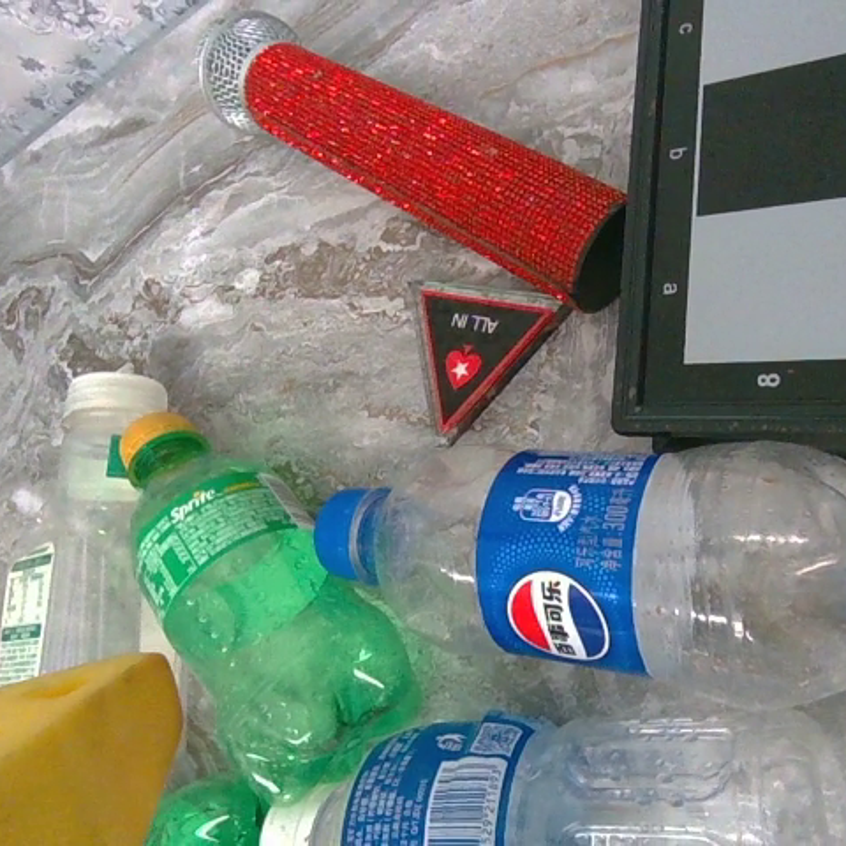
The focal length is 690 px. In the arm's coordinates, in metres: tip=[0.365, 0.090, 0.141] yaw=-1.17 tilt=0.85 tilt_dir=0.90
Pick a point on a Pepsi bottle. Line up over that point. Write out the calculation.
Pepsi bottle: pixel (651, 563)
Spot straight below the gripper: (668, 657)
Offset right in the image ≈ -0.001 m
Offset up in the image ≈ 0.020 m
Image right, in the arm's axes = (cos(yaw), sin(yaw)) = (cos(-1.17), sin(-1.17)) = (0.390, -0.921)
Image up, in the arm's axes = (-sin(yaw), cos(yaw)) = (0.921, 0.390)
Move = offset right × image right + offset up × image up = -0.001 × (0.390, -0.921) + 0.020 × (0.921, 0.390) = (0.018, 0.009) m
Goal = tip + move = (0.365, 0.090) + (0.018, 0.009) = (0.383, 0.099) m
Length of the move = √(0.018² + 0.009²) = 0.02012 m
Lined up to begin with (within 0.02 m)? 0.02012 ≥ 0.02, so no
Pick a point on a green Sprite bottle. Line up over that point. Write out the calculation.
Green Sprite bottle: pixel (247, 600)
Spot straight below the gripper: (668, 657)
Offset right in the image ≈ -0.131 m
Offset up in the image ≈ 0.016 m
Image right, in the arm's axes = (cos(yaw), sin(yaw)) = (cos(-1.17), sin(-1.17)) = (0.390, -0.921)
Image up, in the arm's axes = (-sin(yaw), cos(yaw)) = (0.921, 0.390)
Move = offset right × image right + offset up × image up = -0.131 × (0.390, -0.921) + 0.016 × (0.921, 0.390) = (-0.036, 0.127) m
Goal = tip + move = (0.365, 0.090) + (-0.036, 0.127) = (0.329, 0.217) m
Length of the move = √((-0.036)² + 0.127²) = 0.132 m
Lined up to begin with (within 0.02 m)? 0.132 ≥ 0.02, so no
